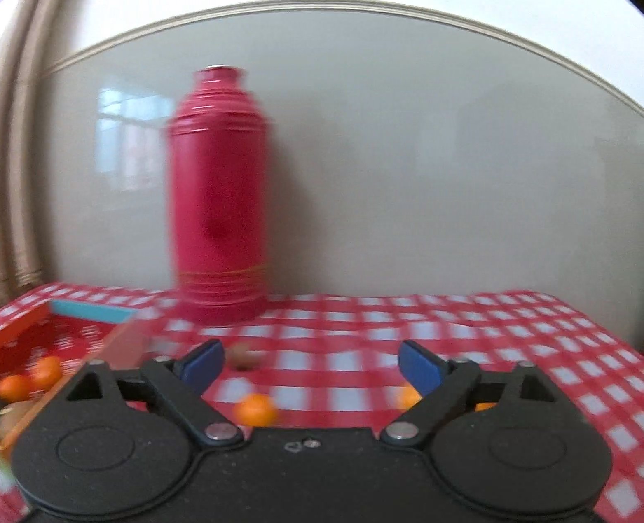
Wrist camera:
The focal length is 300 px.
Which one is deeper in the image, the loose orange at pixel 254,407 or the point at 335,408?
point at 335,408

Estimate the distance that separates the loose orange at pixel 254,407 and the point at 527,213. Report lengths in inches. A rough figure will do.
23

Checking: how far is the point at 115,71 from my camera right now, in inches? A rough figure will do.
17

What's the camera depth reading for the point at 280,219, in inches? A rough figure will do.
20

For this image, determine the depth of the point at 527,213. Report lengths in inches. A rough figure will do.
20

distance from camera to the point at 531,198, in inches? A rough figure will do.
20

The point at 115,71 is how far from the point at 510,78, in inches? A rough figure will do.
32

